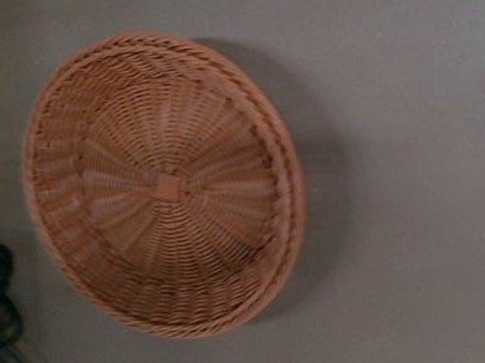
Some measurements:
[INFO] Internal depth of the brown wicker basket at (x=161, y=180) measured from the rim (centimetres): 4.7
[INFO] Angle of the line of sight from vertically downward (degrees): 23
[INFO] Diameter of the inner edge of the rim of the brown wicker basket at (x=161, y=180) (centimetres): 27.0
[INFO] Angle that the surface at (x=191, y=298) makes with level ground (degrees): 50
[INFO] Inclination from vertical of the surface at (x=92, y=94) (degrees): 32
